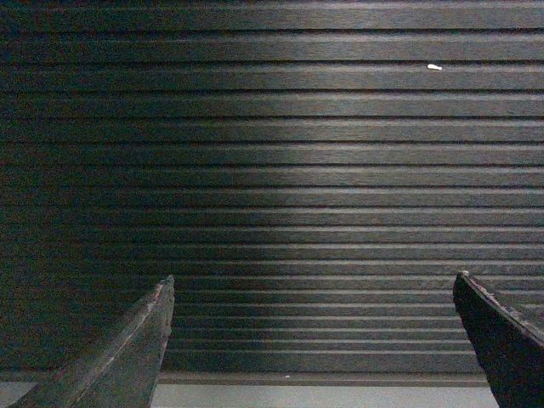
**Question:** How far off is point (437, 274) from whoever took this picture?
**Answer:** 385 millimetres.

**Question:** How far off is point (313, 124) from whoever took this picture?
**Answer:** 298 millimetres.

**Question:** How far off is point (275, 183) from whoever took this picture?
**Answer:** 329 millimetres.

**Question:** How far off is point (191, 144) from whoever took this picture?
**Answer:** 310 millimetres.

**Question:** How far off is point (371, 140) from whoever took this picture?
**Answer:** 305 millimetres.

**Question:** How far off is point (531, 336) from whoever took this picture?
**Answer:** 72 millimetres.

